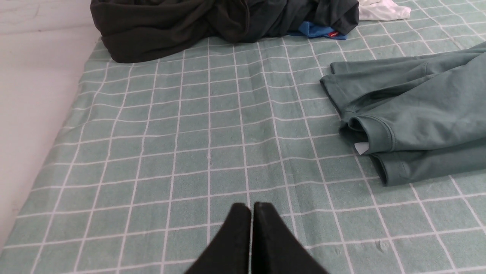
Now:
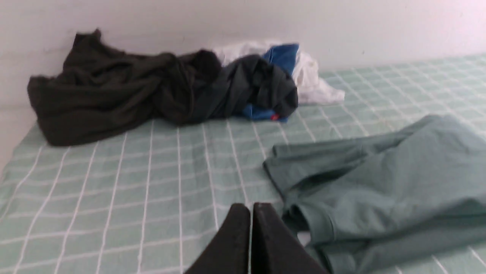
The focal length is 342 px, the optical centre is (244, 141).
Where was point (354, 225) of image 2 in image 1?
[413, 138]
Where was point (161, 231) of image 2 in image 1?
[225, 139]
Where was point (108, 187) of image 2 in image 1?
[174, 99]
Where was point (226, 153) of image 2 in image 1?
[282, 70]
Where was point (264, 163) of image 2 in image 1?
[321, 80]
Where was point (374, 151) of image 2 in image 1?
[440, 69]
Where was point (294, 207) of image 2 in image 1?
[353, 120]
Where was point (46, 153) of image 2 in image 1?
[113, 68]
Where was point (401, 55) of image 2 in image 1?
out of view
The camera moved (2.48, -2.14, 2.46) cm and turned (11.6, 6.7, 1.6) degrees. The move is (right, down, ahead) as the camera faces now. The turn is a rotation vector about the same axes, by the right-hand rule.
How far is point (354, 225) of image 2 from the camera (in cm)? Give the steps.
In image 1: (413, 138)
Lens distortion: small
Corrected for the turn = (413, 138) rotated by (-11.6, -6.7, -1.6) degrees = (369, 202)
Parallax in y = 202 - 225 = -23 px
Pixels from centre = 202 - 141 = 61 px
Depth = (focal length × move down - pixels from centre × move ahead) / parallax = (342 × (-2.14) - 61 × 2.46) / (-23) = (-731.88 - 150.06) / (-23) = -881.94 / (-23) = 38.3 cm
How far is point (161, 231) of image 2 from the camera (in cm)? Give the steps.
In image 1: (225, 139)
Lens distortion: small
Corrected for the turn = (225, 139) rotated by (-11.6, -6.7, -1.6) degrees = (184, 211)
Parallax in x = 184 - 161 = 23 px
Pixels from centre = 184 - 244 = -60 px
Depth = (focal length × move right - pixels from centre × move ahead) / parallax = (342 × 2.48 - (-60) × 2.46) / 23 = (848.16 - (-147.6)) / 23 = 995.76 / 23 = 43.3 cm
